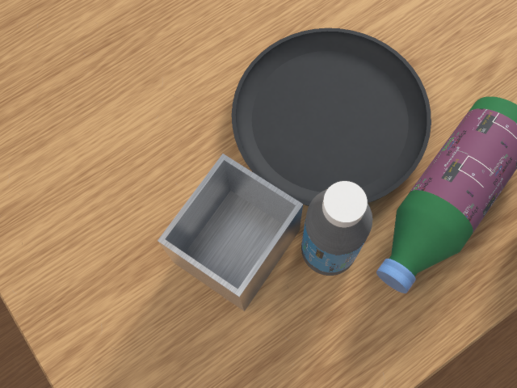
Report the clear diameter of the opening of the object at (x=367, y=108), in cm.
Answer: 18.0
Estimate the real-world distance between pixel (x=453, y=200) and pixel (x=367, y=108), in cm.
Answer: 13.9
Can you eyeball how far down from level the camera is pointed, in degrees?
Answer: 71
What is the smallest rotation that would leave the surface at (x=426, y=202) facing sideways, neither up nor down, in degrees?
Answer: 61
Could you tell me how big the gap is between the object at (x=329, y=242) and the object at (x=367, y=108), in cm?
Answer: 0.8
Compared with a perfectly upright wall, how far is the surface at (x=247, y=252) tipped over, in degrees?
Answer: 90
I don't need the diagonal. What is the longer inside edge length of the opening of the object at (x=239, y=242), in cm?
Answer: 8.0
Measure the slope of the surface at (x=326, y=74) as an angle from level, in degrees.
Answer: 0
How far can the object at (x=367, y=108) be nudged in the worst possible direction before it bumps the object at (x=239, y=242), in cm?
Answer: 1.5
